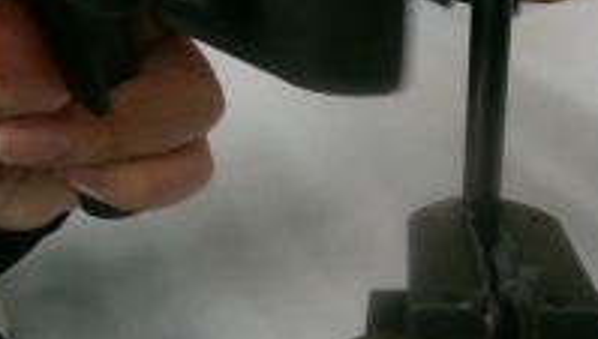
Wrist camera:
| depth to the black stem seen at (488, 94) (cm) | 7.6 |
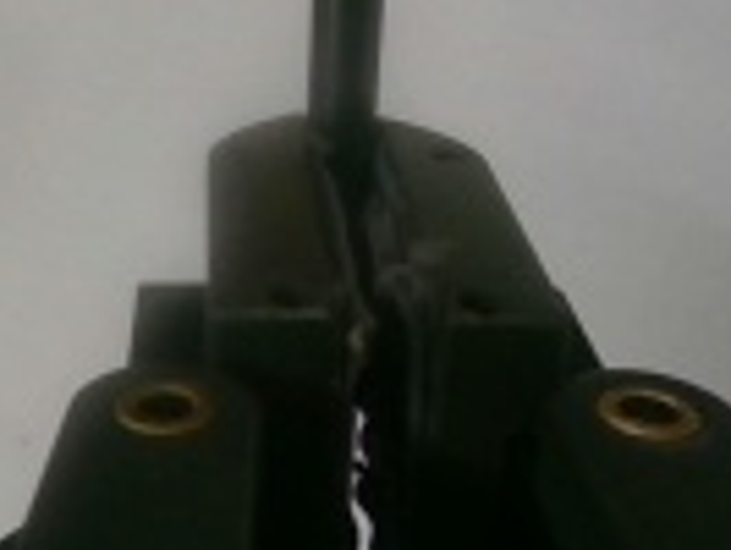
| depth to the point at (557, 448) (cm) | 7.3 |
